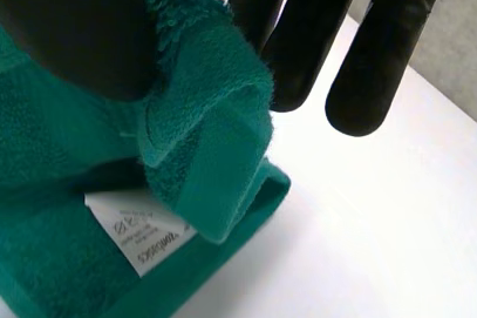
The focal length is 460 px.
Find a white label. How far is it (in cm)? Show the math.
Pixel: (145, 231)
Opposite edges: (119, 191), (168, 255)
Span in the image = sqrt((168 - 119)**2 + (255 - 191)**2) = 81 px
Actual span ~ 3.8 cm
Distance from the camera = focal length * actual span / span in the image = 460 * 3.8 / 81 = 21.6 cm
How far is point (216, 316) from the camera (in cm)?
20.7
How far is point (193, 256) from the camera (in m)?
0.220
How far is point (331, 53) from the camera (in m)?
0.511
